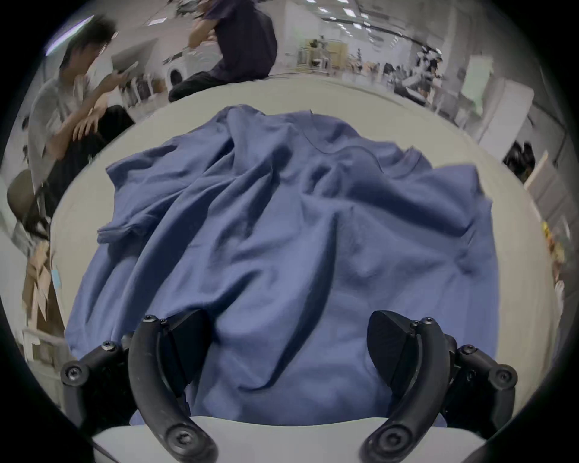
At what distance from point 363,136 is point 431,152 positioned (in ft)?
0.470

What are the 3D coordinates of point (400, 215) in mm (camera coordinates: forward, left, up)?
(174, -130, 20)

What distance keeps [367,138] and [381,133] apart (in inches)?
1.93

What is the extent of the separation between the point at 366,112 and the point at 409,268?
346mm

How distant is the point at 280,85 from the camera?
1.388 ft

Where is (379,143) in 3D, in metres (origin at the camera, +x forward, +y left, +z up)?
(0.235, -0.148, 0.146)

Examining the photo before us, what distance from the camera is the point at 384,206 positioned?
0.584ft

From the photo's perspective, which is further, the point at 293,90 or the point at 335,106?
the point at 293,90

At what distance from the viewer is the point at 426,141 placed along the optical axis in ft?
0.816

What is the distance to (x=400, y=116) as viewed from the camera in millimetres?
314

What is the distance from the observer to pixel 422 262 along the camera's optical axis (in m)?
0.138

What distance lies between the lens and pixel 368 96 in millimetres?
397

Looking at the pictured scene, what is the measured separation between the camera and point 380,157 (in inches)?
8.53

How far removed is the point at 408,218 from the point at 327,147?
0.489ft

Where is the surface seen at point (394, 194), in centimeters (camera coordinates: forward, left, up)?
(17.2, -12.1, 4.4)

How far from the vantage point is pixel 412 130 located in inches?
10.68

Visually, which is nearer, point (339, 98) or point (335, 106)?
point (335, 106)

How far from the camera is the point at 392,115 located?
1.007ft

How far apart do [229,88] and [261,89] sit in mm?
164

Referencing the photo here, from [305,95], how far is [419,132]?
291mm
